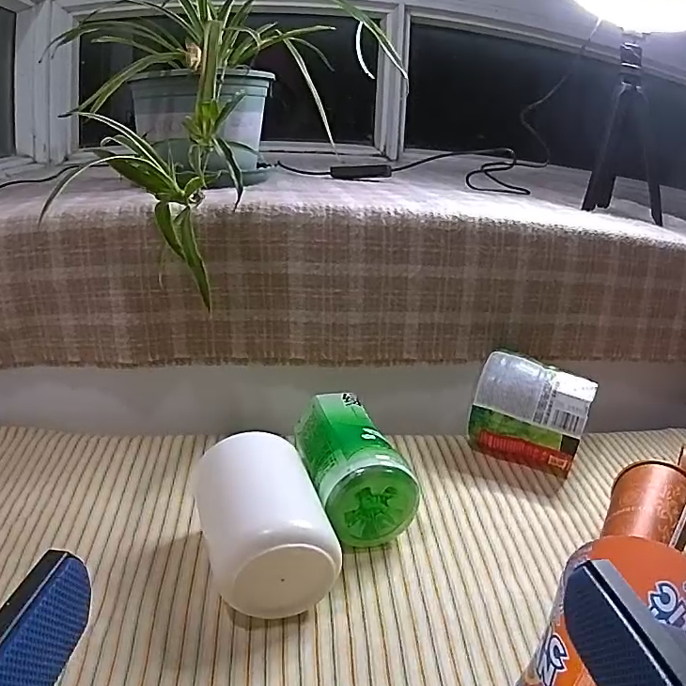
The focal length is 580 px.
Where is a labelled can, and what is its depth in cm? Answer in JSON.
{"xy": [368, 487], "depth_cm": 35.5}
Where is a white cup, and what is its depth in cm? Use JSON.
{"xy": [270, 538], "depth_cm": 28.8}
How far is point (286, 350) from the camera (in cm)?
48.7
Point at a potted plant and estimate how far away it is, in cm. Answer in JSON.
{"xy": [217, 139], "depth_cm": 37.6}
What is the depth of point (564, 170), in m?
1.221
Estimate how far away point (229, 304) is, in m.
0.463
